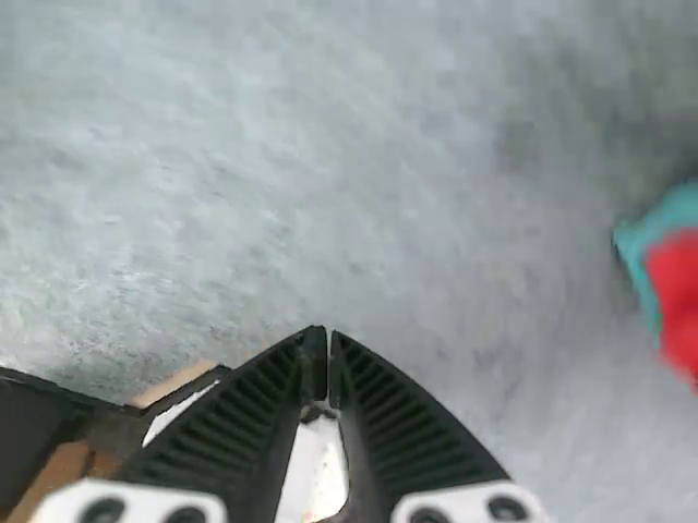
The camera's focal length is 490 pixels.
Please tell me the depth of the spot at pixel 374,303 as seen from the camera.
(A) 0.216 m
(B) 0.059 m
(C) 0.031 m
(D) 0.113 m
A
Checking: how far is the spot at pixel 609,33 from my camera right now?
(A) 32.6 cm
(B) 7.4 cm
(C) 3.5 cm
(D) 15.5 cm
D
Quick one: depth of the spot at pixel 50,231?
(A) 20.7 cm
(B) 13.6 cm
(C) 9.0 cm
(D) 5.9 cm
A
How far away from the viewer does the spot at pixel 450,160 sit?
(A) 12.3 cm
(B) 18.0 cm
B
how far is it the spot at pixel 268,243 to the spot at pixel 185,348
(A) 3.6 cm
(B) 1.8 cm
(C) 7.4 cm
C
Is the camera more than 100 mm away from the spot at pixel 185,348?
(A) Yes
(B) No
A
